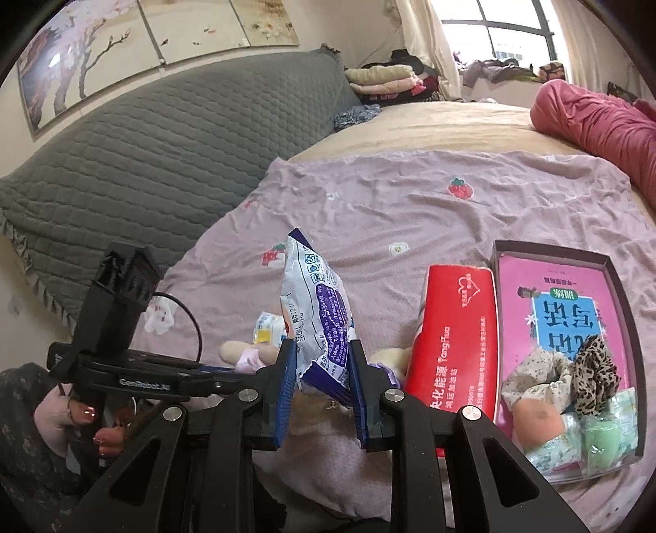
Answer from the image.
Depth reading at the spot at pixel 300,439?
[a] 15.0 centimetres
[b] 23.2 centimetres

b

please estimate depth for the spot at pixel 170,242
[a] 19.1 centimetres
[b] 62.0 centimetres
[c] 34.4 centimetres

b

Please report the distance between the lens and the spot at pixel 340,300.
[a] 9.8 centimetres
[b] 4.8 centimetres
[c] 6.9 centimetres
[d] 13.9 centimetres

d

